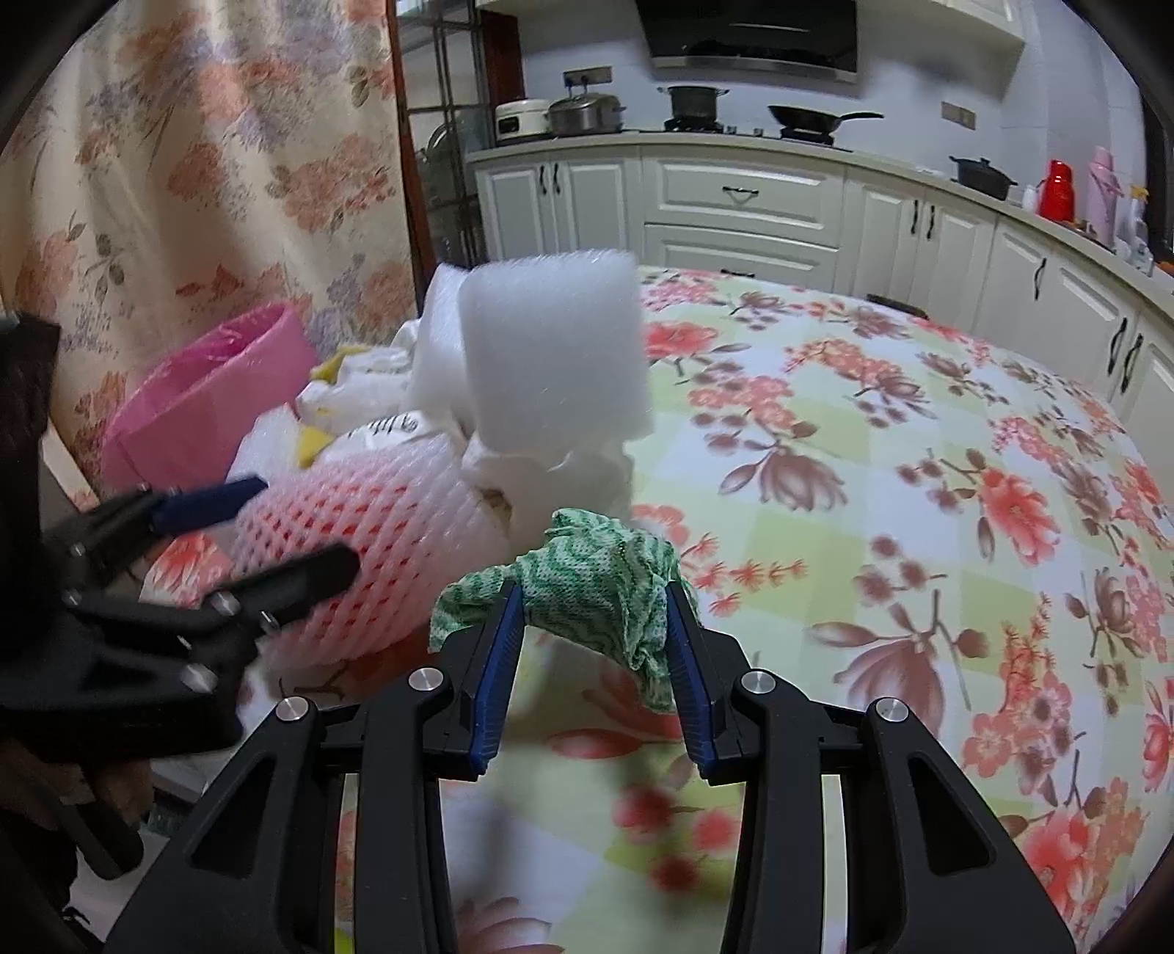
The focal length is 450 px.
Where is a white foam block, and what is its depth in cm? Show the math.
Pixel: (556, 365)
Opposite edges: (467, 365), (642, 343)
Size in pixels = √((642 - 467)² + (365 - 343)²) = 176 px
Physical size ≈ 6.3 cm
Depth = focal length · physical size / size in pixels = 450 · 6.3 / 176 = 16.1 cm
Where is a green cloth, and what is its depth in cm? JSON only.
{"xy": [593, 588], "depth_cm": 11.5}
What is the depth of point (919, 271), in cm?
113.8
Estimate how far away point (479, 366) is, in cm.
15.0
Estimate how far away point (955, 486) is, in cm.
20.5
